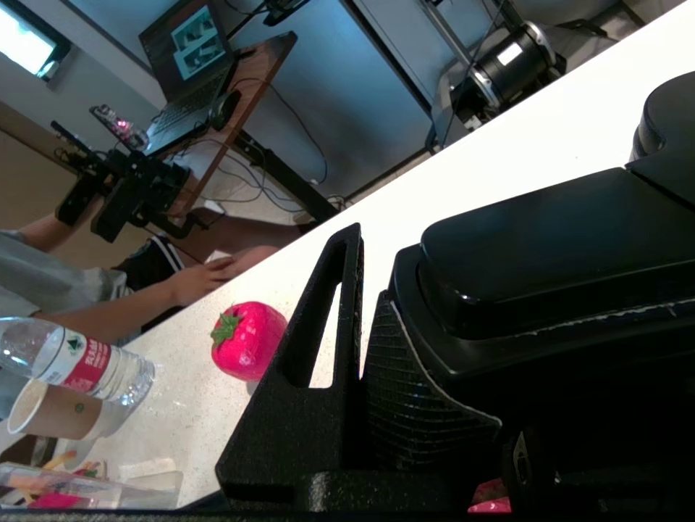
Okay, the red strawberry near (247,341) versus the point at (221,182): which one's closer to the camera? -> red strawberry near (247,341)
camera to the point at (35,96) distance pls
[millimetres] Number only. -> 3390
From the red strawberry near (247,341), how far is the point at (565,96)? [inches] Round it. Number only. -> 14
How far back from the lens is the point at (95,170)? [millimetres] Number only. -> 1346
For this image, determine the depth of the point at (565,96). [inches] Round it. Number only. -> 16
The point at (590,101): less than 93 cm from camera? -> yep
